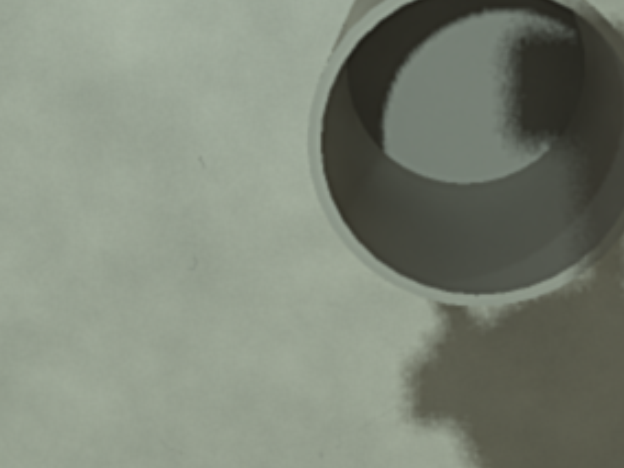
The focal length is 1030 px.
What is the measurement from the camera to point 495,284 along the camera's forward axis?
0.812 ft

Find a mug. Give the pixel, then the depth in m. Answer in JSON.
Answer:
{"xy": [471, 110], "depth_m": 0.315}

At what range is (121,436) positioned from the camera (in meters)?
0.372

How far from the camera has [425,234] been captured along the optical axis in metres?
0.276

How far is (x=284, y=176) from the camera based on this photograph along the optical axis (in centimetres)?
33.3

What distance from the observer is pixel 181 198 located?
13.34 inches
